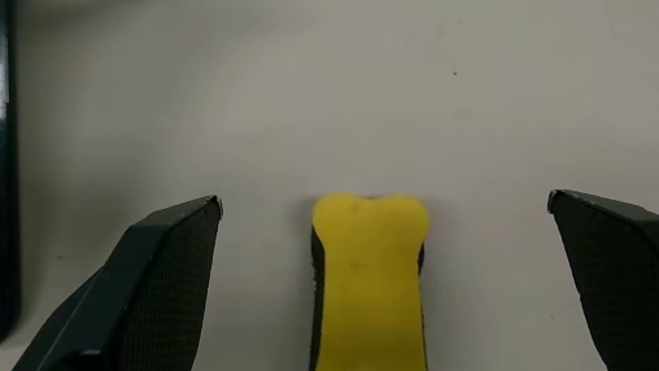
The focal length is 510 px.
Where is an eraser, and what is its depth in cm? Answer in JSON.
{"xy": [370, 317], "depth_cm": 13.9}
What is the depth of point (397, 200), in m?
0.153
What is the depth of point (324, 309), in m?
0.138
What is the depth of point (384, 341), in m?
0.136
